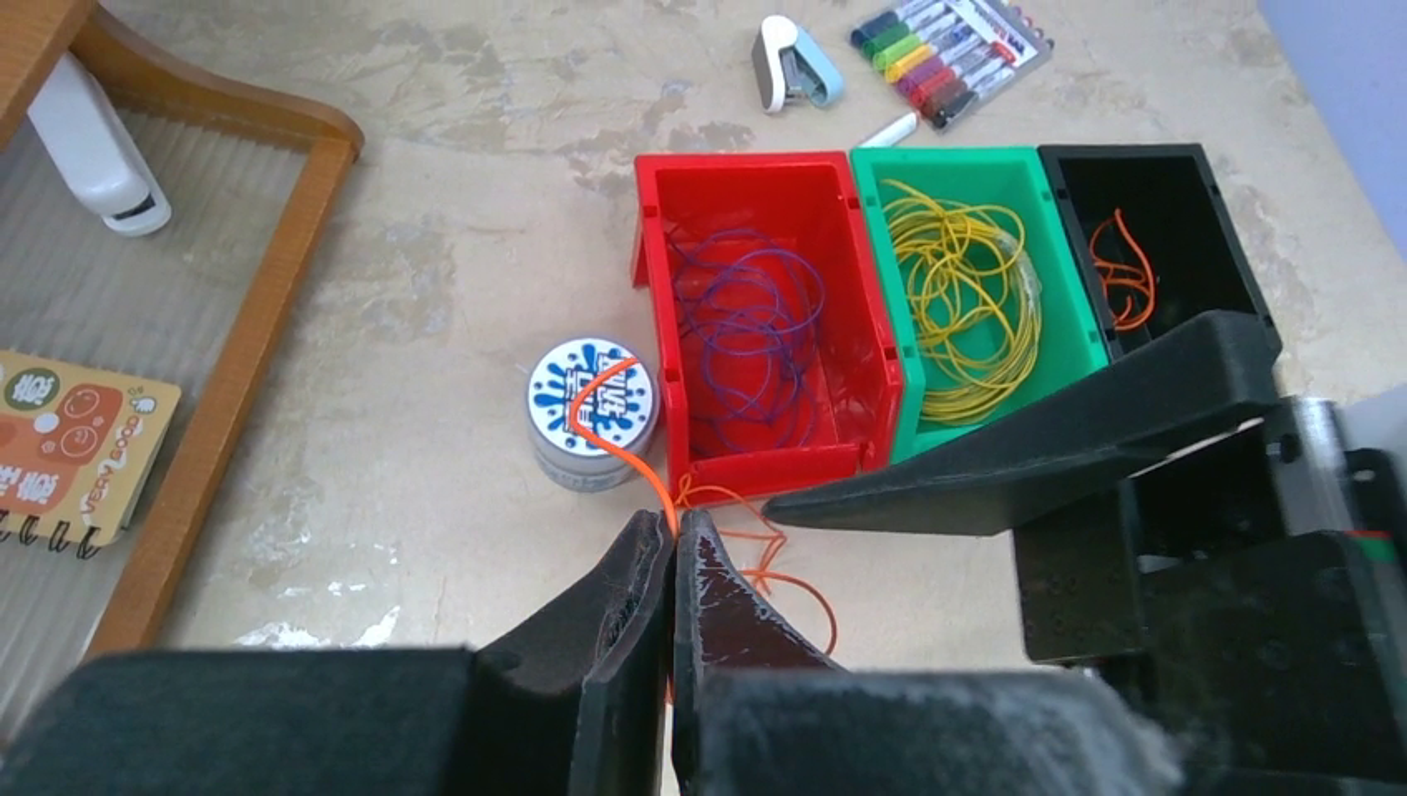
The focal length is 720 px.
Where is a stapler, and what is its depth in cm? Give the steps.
Position in the image: (793, 67)
Opposite edges: (755, 66), (826, 56)
Apparent size = √((826 - 755)² + (66 - 56)²) = 72 px
Actual size ≈ 4.9 cm
Depth = focal length · actual size / apparent size = 720 · 4.9 / 72 = 49.0 cm
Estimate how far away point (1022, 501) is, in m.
0.182
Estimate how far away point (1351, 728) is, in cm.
11.5
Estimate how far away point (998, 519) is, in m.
0.198
